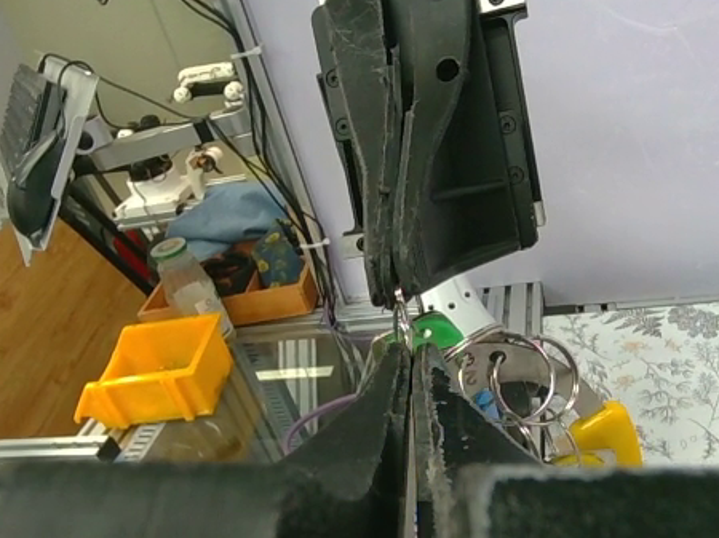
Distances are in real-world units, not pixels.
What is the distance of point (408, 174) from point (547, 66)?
0.581m

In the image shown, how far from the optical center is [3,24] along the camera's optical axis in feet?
8.183

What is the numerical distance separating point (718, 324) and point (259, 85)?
0.603 m

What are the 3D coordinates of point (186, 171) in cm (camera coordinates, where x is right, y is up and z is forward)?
(-38.6, 21.9, 144.8)

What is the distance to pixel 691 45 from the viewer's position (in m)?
0.634

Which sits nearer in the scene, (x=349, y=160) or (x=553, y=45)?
(x=349, y=160)

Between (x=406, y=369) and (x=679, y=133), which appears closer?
(x=406, y=369)

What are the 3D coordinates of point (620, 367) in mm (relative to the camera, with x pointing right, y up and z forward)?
(289, -110, 666)

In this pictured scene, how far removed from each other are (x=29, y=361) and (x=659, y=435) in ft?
6.691

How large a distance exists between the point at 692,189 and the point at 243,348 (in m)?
0.632

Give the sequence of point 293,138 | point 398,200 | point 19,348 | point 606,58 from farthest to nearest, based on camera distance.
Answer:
point 19,348, point 293,138, point 606,58, point 398,200

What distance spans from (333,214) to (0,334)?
1.667 metres

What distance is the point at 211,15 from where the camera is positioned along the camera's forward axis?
2.384ft

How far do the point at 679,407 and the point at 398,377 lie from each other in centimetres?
58.5

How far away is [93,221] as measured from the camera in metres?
1.728

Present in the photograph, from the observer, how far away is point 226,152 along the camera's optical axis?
1.392m

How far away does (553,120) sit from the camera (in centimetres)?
71.7

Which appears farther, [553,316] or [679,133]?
[553,316]

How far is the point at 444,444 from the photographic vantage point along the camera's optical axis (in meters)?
0.084

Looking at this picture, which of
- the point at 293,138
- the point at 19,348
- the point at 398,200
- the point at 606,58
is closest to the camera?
the point at 398,200

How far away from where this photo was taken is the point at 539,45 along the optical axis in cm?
67.6

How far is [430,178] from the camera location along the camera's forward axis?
0.180m

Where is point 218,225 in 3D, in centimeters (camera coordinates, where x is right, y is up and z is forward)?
(-23.3, 7.2, 107.1)
